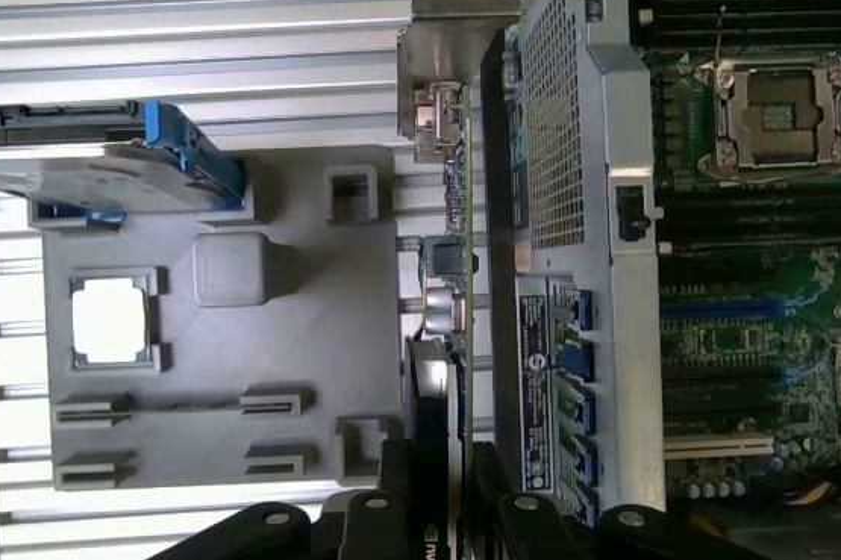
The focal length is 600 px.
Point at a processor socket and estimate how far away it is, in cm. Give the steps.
Location: (781, 103)
Edge pixels: (775, 56), (779, 177)
Apparent size = √((779 − 775)² + (177 − 56)²) = 121 px
True size ≈ 7.4 cm
Depth = focal length × true size ÷ apparent size = 600 × 7.4 ÷ 121 = 36.7 cm
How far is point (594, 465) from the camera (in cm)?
23.2
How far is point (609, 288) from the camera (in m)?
0.212
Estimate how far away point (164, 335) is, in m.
0.369
